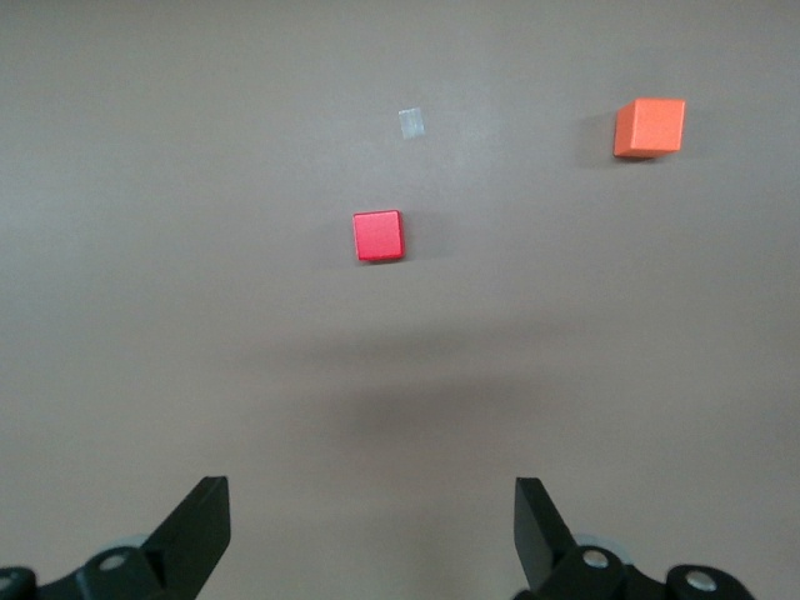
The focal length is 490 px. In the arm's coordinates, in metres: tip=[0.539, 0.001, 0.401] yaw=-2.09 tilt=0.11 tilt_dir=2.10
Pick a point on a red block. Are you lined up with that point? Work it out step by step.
Red block: at (376, 230)
Going straight down, the gripper lands at: (414, 294)
Error right in the image: about -0.036 m
Error up in the image: about 0.075 m
Image right, in the arm's axes = (cos(yaw), sin(yaw)) = (cos(-2.09), sin(-2.09)) = (-0.496, -0.868)
Image up, in the arm's axes = (-sin(yaw), cos(yaw)) = (0.868, -0.496)
Move = error right * image right + error up * image up = -0.036 * (-0.496, -0.868) + 0.075 * (0.868, -0.496) = (0.083, -0.006) m
Goal = tip + move = (0.539, 0.001) + (0.083, -0.006) = (0.622, -0.005) m
Length of the move = sqrt(0.083^2 + (-0.006)^2) = 0.083 m
Lined up (within 0.02 m)? 0.083 >= 0.02, so no
